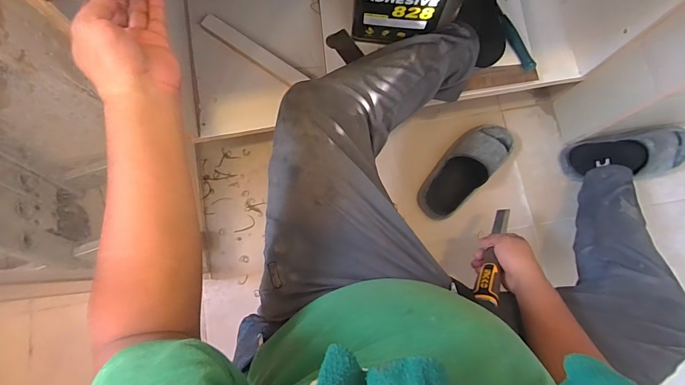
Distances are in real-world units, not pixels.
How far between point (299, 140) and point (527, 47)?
0.55m

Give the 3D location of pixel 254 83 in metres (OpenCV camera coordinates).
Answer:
(-0.190, -0.236, 0.790)

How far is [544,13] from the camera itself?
86.4 cm

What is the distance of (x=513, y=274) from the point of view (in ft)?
1.87

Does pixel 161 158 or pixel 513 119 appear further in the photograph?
pixel 513 119

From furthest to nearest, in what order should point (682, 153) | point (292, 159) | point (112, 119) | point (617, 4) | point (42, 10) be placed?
point (682, 153), point (617, 4), point (292, 159), point (42, 10), point (112, 119)

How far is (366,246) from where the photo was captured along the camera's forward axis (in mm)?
509

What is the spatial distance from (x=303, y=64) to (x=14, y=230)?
630 millimetres

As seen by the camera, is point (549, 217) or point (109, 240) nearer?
point (109, 240)

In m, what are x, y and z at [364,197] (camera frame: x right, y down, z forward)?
(0.032, 0.007, 0.524)

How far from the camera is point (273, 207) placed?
52.8cm

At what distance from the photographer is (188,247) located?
361 millimetres

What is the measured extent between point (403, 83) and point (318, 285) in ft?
1.17

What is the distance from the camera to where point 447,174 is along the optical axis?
843 millimetres

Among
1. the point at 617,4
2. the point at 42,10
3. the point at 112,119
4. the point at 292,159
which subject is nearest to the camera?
the point at 112,119

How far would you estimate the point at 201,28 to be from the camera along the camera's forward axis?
808mm

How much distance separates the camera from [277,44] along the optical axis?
0.81 m

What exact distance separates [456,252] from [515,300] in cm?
28.5

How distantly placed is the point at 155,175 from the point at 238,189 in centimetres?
57.2

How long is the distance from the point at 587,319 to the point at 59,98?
30.05 inches

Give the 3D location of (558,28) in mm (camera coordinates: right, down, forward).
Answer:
(497, -378, 841)

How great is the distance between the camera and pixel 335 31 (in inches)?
30.49

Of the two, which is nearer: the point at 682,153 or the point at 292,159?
the point at 292,159
